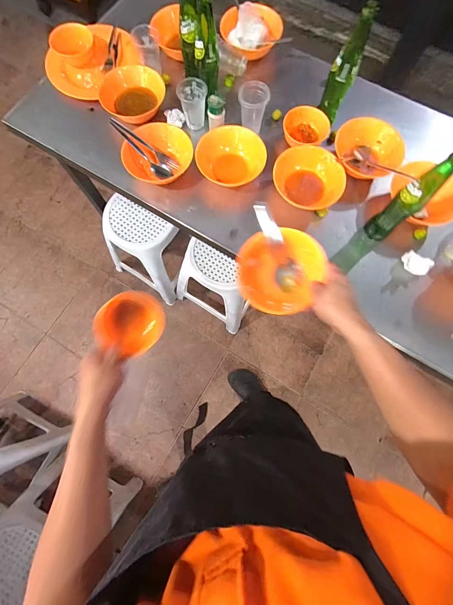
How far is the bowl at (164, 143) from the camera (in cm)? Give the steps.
Opposite edges: (120, 154), (193, 154)
Physical size ≈ 17.0 cm
Apparent size = 193 - 120 = 73 px
Focal length ≈ 280 px
Depth = focal length × physical size / apparent size = 280 × 17.0 / 73 = 65.2 cm
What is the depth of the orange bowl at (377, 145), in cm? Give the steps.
Opposite edges: (334, 149), (405, 149)
Physical size ≈ 16.9 cm
Apparent size = 405 - 334 = 71 px
Depth = focal length × physical size / apparent size = 280 × 16.9 / 71 = 66.6 cm
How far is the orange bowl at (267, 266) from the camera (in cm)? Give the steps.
Opposite edges: (237, 271), (328, 271)
Physical size ≈ 17.3 cm
Apparent size = 328 - 237 = 91 px
Depth = focal length × physical size / apparent size = 280 × 17.3 / 91 = 53.2 cm
